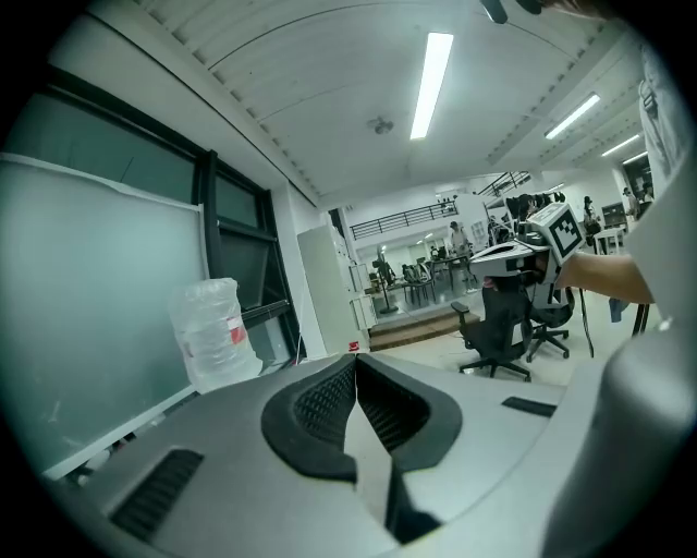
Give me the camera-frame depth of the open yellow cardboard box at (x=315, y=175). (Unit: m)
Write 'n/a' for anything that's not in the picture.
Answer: n/a
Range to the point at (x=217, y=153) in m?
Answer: 1.01 metres.
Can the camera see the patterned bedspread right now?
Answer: Nope.
